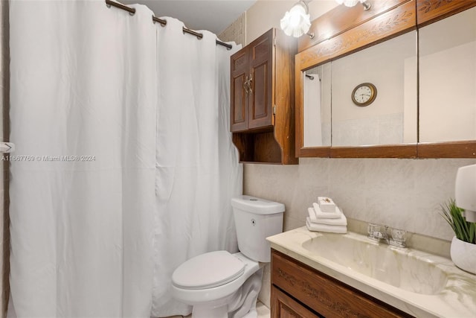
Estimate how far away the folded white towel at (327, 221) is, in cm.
106.2
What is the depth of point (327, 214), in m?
1.063
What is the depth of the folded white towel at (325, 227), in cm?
106.3
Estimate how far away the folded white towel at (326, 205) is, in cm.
106.9
